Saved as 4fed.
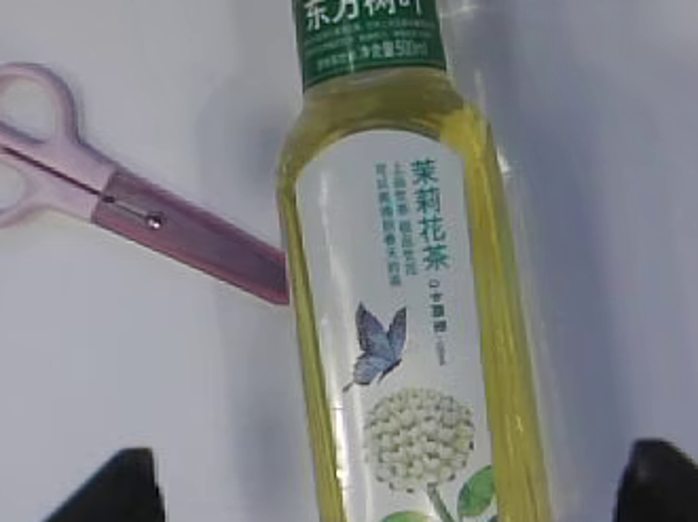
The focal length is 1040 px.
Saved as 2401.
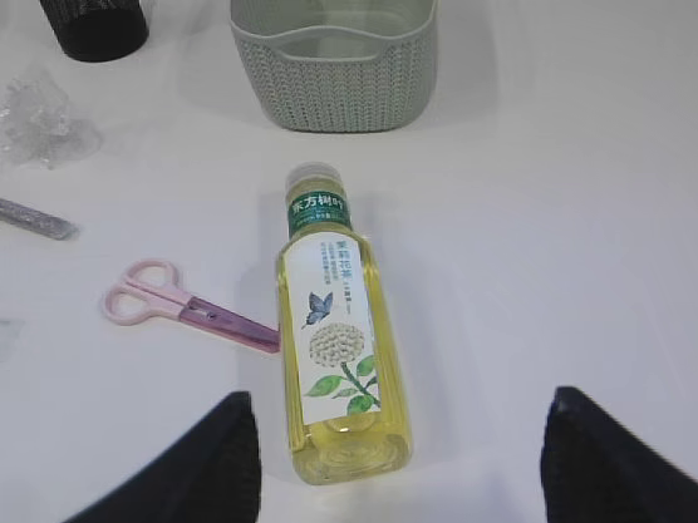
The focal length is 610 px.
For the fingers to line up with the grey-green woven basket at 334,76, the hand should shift 39 millimeters left.
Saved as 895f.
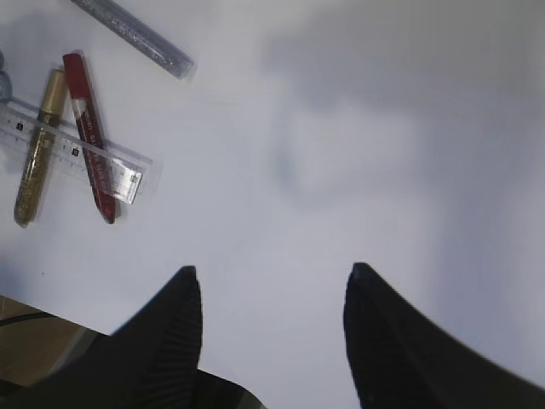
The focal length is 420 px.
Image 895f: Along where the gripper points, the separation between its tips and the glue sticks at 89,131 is 210 millimeters.
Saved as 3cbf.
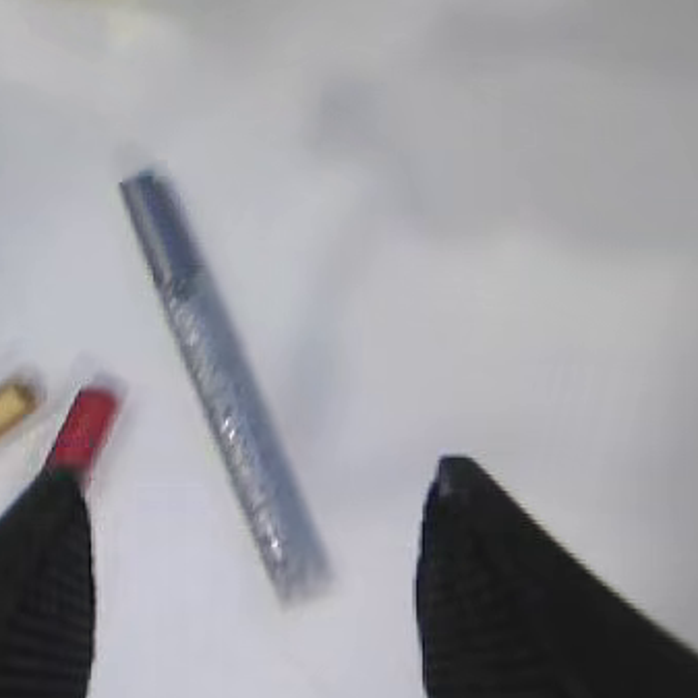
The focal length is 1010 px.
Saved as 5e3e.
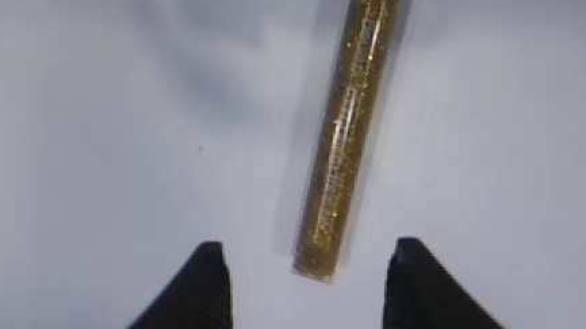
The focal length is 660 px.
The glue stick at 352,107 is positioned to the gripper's right.
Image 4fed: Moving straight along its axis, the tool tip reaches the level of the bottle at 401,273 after 134 millimeters.
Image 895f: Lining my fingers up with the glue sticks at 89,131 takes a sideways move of 132 millimeters left.
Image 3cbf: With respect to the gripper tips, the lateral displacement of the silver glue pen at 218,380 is 6 millimeters left.
